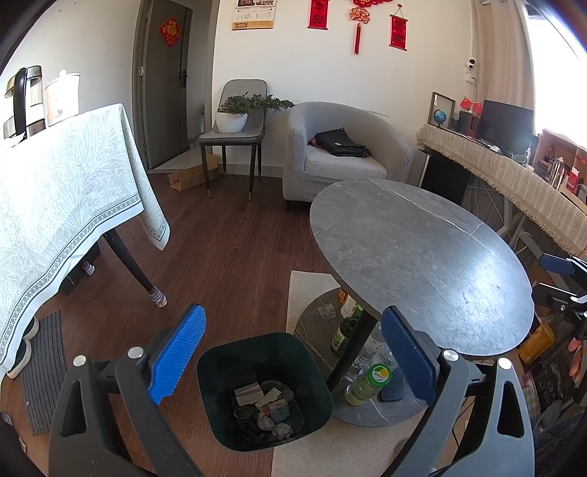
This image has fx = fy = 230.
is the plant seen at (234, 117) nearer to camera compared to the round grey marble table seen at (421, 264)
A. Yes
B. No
B
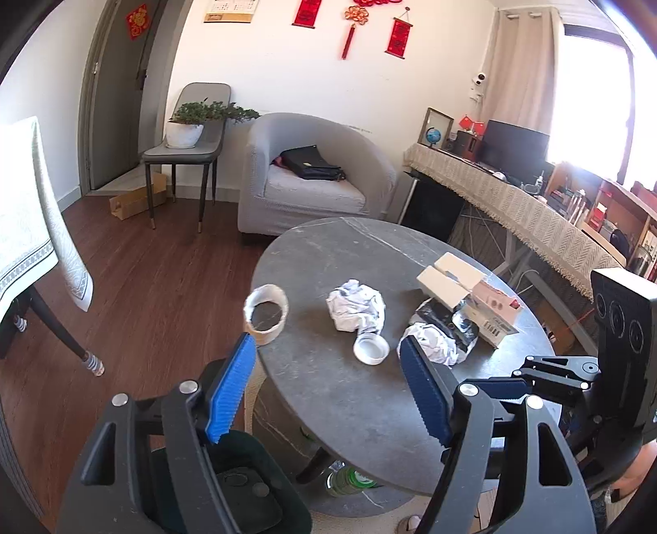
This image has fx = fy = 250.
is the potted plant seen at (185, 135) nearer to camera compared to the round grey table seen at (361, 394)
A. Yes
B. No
B
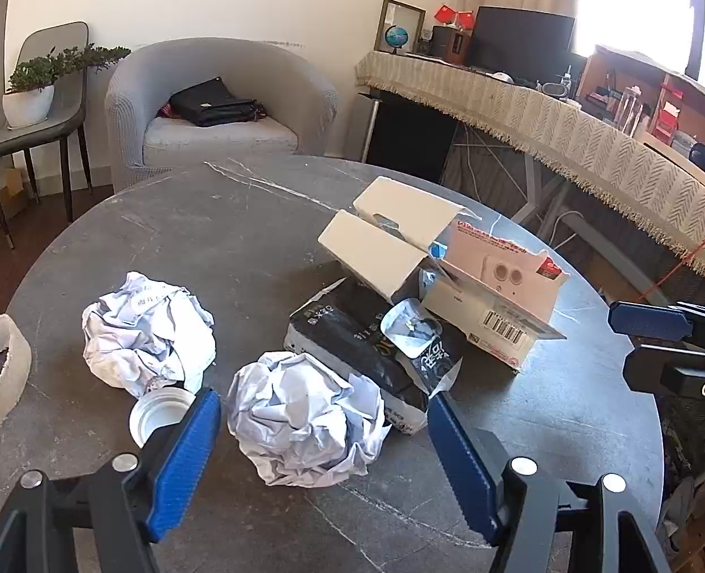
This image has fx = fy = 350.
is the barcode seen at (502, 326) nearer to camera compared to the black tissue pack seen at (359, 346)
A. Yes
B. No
B
